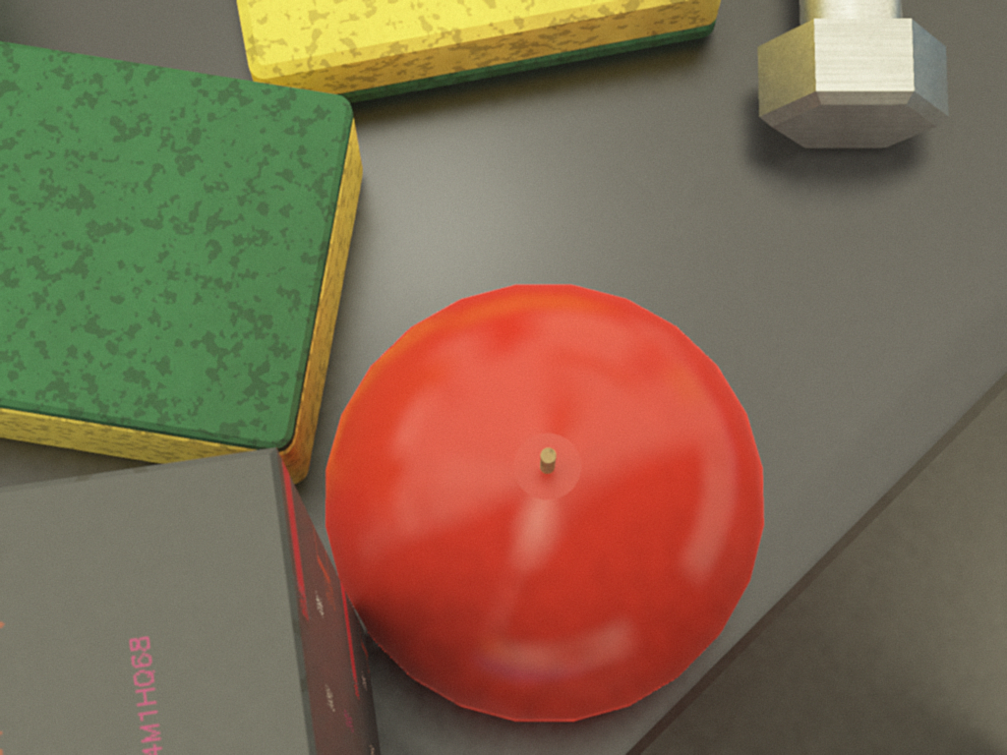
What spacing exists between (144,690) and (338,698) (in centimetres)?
6.8

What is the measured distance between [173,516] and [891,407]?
228 millimetres

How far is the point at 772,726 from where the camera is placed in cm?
47.3

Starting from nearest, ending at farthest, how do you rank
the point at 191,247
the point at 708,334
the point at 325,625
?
the point at 325,625 → the point at 191,247 → the point at 708,334

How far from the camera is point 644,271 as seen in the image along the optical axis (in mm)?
501

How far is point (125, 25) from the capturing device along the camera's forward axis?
511 millimetres

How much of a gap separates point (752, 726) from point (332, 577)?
11.3 centimetres

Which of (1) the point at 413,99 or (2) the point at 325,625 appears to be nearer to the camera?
(2) the point at 325,625

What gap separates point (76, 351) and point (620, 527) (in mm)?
105

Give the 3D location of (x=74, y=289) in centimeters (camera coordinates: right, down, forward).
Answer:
(-7.6, -1.6, 45.8)

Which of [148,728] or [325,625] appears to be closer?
[148,728]

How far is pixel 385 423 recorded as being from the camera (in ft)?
1.42

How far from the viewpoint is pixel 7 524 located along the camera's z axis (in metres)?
0.30

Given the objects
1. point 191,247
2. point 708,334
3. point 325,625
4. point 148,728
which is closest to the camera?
point 148,728

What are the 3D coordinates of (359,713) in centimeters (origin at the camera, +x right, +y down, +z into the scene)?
(-2.3, 5.4, 41.6)

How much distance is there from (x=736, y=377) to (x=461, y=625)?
97 mm

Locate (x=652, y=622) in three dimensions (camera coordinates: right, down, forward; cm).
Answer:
(2.5, 4.1, 42.7)

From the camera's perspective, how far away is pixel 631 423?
1.392 ft

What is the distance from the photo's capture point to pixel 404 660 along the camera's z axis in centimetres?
44.2

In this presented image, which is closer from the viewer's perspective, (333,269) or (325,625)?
(325,625)

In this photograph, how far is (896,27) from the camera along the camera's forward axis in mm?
478

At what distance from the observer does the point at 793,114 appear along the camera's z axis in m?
0.48

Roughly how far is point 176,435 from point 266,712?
0.557 ft
